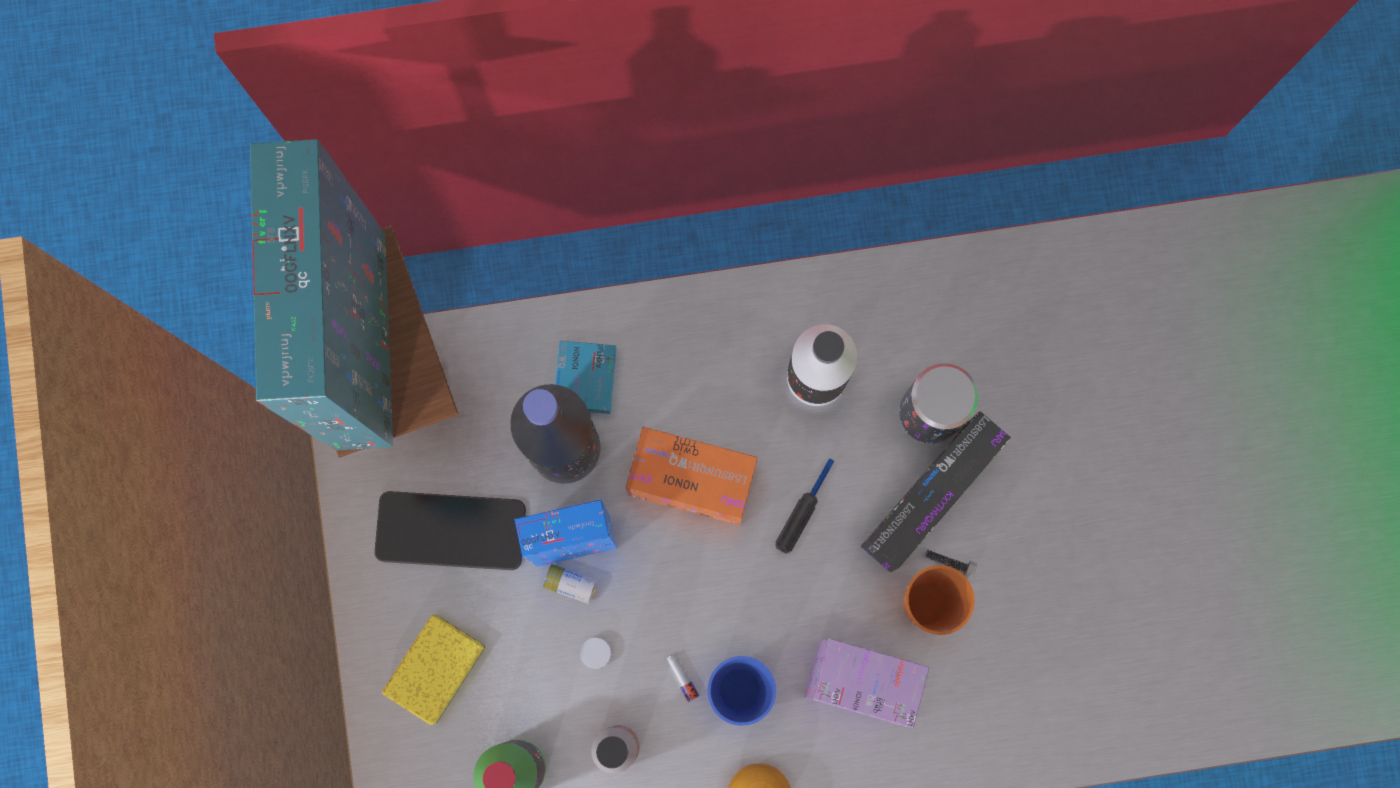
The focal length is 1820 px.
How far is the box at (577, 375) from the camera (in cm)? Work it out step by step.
Actual size ~ 6.1 cm
Edge pixels: (556, 374), (613, 379)
Size in pixels = sqrt((613 - 556)**2 + (379 - 374)**2) = 57 px
Distance from the camera = focal length * actual size / size in pixels = 1820 * 6.1 / 57 = 194.8 cm
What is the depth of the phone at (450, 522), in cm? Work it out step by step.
Actual size ~ 7.2 cm
Edge pixels: (447, 565), (452, 495)
Size in pixels = sqrt((452 - 447)**2 + (565 - 495)**2) = 70 px
Distance from the camera = focal length * actual size / size in pixels = 1820 * 7.2 / 70 = 187.2 cm
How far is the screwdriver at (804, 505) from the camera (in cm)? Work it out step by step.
Actual size ~ 11.0 cm
Edge pixels: (780, 551), (831, 459)
Size in pixels = sqrt((831 - 780)**2 + (551 - 459)**2) = 105 px
Distance from the camera = focal length * actual size / size in pixels = 1820 * 11.0 / 105 = 190.7 cm
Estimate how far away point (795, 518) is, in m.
1.883
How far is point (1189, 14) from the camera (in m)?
2.116
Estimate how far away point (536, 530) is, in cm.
173.5
